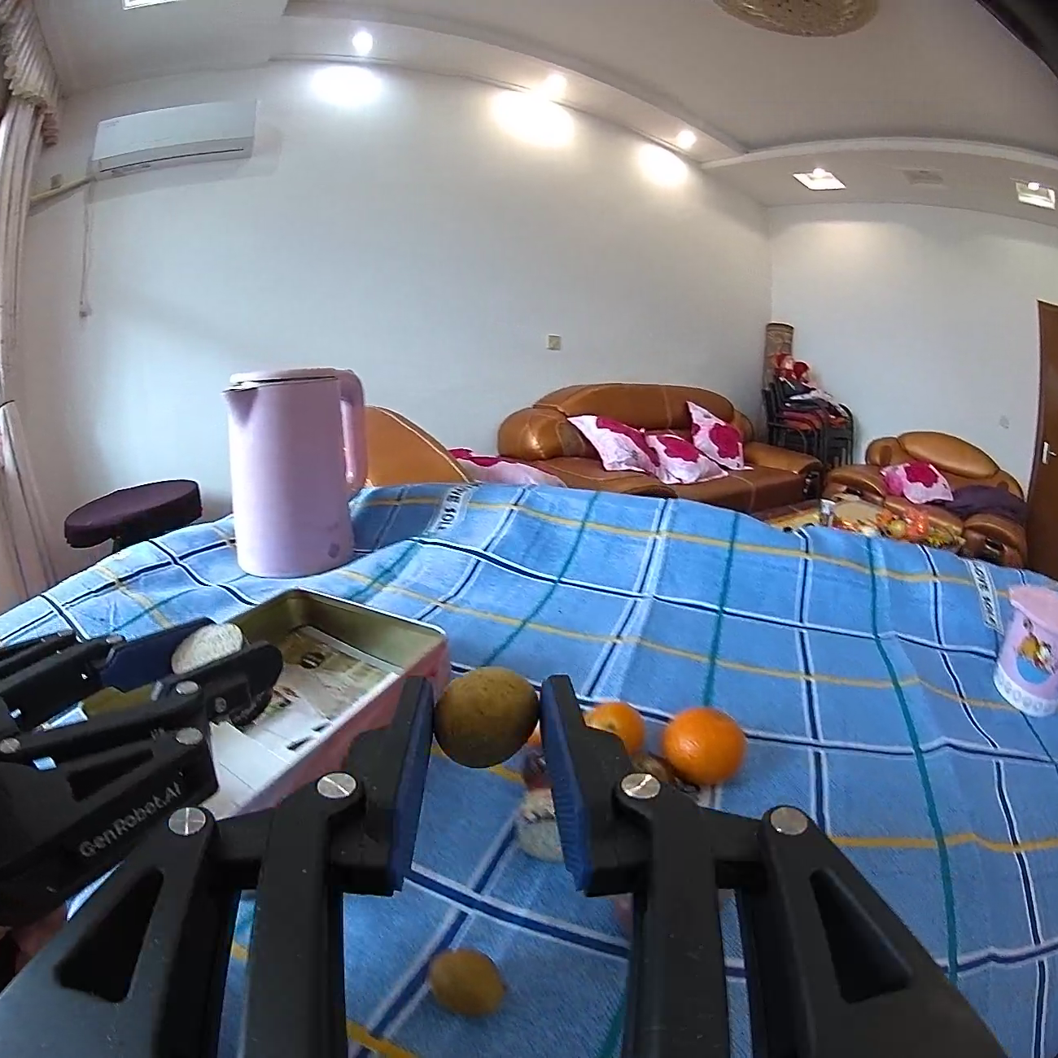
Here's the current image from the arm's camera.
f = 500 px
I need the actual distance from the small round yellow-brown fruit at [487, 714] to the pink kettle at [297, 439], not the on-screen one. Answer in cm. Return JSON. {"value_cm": 42.3}
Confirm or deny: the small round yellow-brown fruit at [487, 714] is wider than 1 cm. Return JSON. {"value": true}
